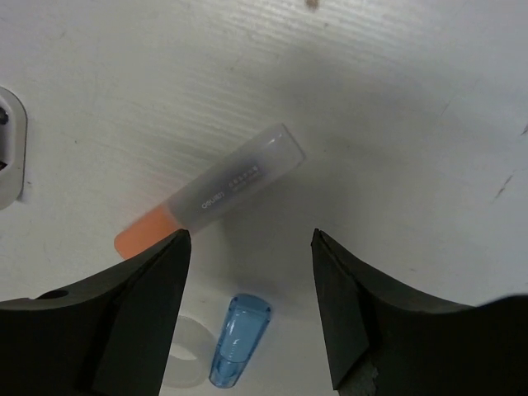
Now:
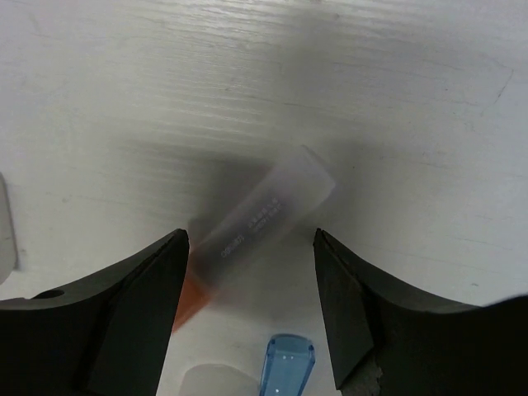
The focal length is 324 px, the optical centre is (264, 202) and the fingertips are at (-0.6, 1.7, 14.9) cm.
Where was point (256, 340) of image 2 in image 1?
[220, 296]
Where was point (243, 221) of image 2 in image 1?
[225, 181]
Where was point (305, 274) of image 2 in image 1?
[272, 239]
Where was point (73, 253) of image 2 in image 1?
[73, 192]
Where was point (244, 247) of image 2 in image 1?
[223, 203]
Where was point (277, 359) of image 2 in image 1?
[237, 313]
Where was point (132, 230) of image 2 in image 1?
[129, 178]
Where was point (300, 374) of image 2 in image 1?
[255, 330]
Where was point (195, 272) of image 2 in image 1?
[172, 213]
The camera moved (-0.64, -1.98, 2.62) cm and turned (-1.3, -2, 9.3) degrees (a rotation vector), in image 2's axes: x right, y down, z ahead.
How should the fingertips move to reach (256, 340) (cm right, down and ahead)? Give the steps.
Match in image 1: (220, 296)
Lens distortion: small
Corrected for the turn = (220, 296) rotated by (1.3, 2, -9.3) degrees = (247, 293)
Shift in y = 293 - 340 = -47 px
Pixels from centre = 293 - 202 = 91 px
Depth = (focal length * move down - pixels from centre * move ahead) / shift = (324 * (-1.98) - 91 * 2.62) / (-47) = (-641.52 - 238.42) / (-47) = -879.94 / (-47) = 18.7 cm
Right of the camera = (x - centre x) * depth / focal length = (256 - 264) * 18.7 / 324 = -0.5 cm
Down from the camera = (y - centre y) * depth / focal length = (340 - 202) * 18.7 / 324 = 8.0 cm
From the fingertips = (right, down, depth) - fingertips = (-0.5, 8.0, 18.7) - (-0.6, 1.7, 14.9) = (0.1, 6.3, 3.8) cm
Would the fingertips close on that exact spot? no
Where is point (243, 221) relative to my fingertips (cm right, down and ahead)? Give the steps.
Match in image 1: (225, 181)
Lens distortion: small
Corrected for the turn = (225, 181) rotated by (1.3, 2, -9.3) degrees = (233, 179)
Shift in y = 179 - 221 = -42 px
Pixels from centre = 179 - 202 = -23 px
Depth = (focal length * move down - pixels from centre * move ahead) / shift = (324 * (-1.98) - (-23) * 2.62) / (-42) = (-641.52 - (-60.26)) / (-42) = -581.26 / (-42) = 13.8 cm
Right of the camera = (x - centre x) * depth / focal length = (243 - 264) * 13.8 / 324 = -0.9 cm
Down from the camera = (y - centre y) * depth / focal length = (221 - 202) * 13.8 / 324 = 0.8 cm
From the fingertips = (right, down, depth) - fingertips = (-0.9, 0.8, 13.8) - (-0.6, 1.7, 14.9) = (-0.3, -0.9, -1.1) cm
Would the fingertips close on that exact spot? maybe
